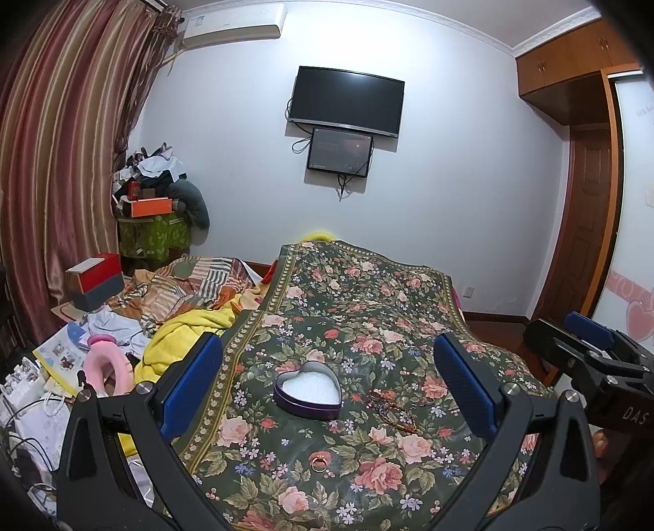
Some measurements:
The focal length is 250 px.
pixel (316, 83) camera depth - 135.0 cm
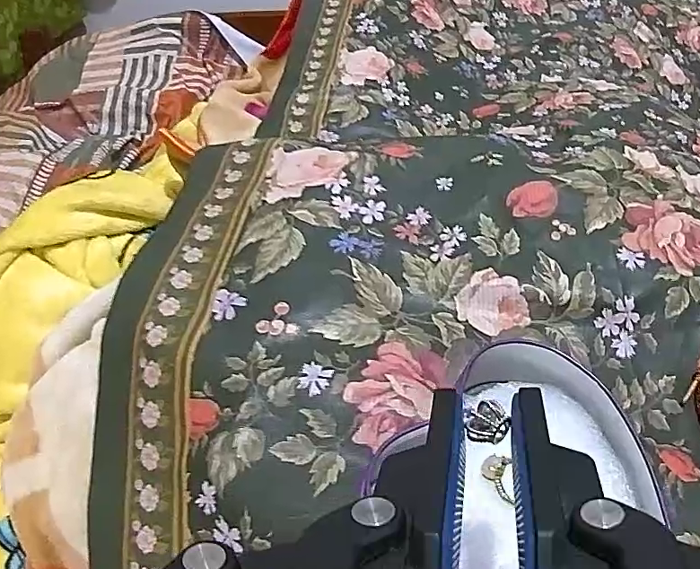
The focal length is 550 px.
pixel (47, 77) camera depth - 85.8 cm
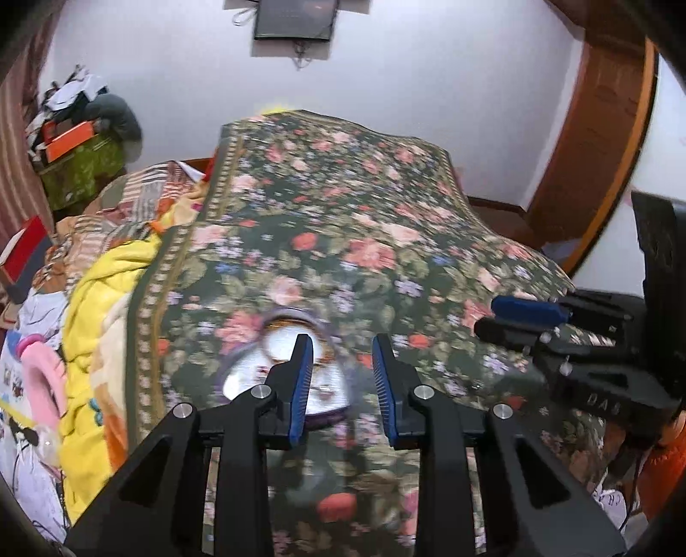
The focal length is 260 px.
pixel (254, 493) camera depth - 4.0 cm
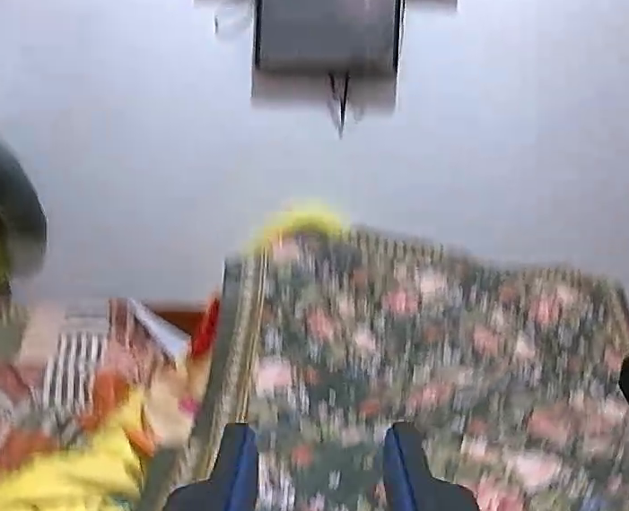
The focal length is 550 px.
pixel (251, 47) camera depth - 151.3 cm
